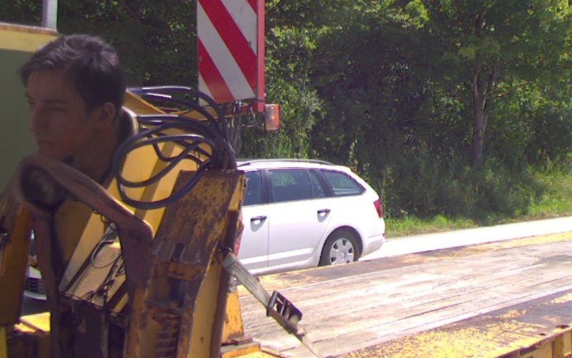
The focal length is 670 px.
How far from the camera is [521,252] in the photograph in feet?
21.3

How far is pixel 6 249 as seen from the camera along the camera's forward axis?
3.94 meters

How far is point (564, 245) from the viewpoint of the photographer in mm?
6994

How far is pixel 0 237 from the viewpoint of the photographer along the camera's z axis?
405 centimetres

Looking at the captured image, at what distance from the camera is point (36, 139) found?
6.53 ft

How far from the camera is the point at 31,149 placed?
2.09 metres

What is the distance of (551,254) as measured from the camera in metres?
6.27

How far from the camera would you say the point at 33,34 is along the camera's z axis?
190cm
